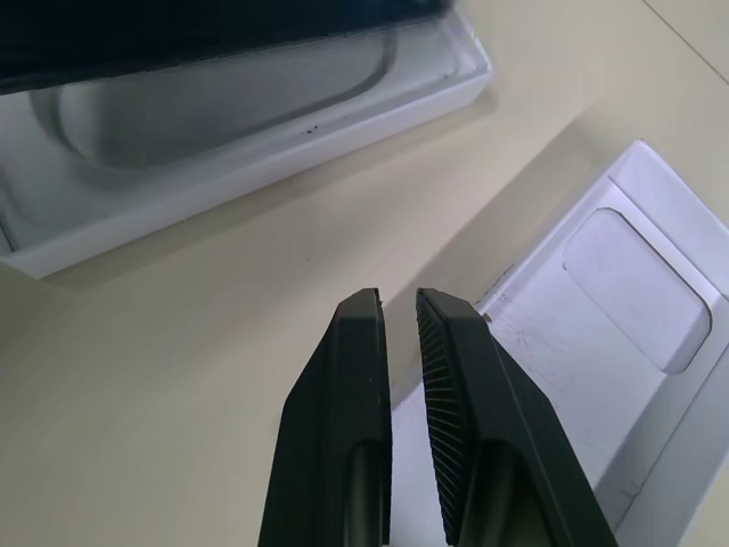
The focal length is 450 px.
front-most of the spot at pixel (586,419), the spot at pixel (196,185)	the spot at pixel (196,185)
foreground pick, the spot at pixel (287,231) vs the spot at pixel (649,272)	the spot at pixel (287,231)
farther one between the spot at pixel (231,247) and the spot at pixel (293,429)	the spot at pixel (231,247)
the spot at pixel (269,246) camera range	14.6 cm
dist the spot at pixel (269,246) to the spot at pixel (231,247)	1.2 cm
